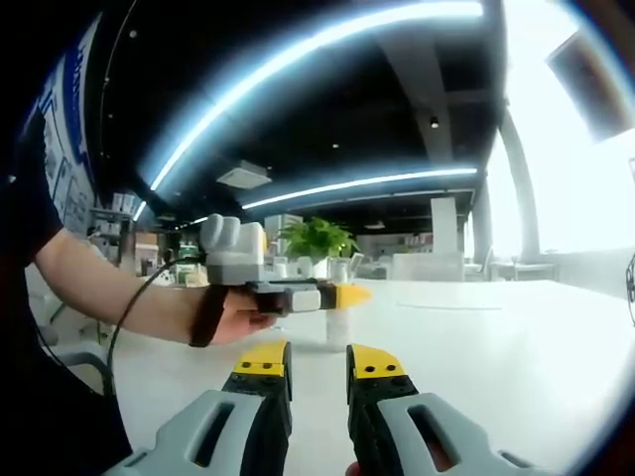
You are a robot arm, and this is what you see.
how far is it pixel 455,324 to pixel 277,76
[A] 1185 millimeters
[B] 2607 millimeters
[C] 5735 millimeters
B
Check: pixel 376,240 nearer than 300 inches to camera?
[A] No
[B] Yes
B
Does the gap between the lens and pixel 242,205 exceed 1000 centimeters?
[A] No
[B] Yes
A
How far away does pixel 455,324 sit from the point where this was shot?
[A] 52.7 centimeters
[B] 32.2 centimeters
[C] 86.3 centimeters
B
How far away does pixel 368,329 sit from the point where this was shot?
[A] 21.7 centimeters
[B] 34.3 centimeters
B
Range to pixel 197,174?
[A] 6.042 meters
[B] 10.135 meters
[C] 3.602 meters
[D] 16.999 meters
C
